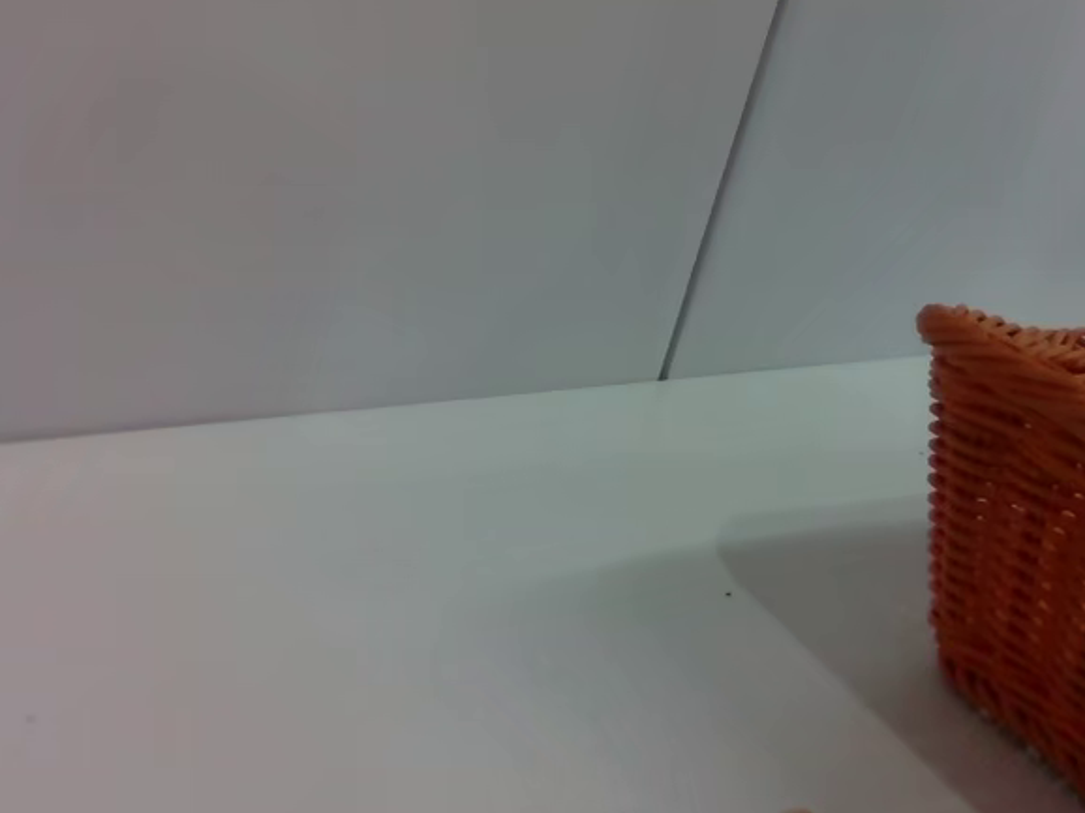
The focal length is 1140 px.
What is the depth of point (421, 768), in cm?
23.4
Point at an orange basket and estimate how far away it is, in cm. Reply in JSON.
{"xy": [1067, 429], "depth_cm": 24.8}
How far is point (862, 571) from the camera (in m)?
0.359
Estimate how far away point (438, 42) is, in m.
0.317
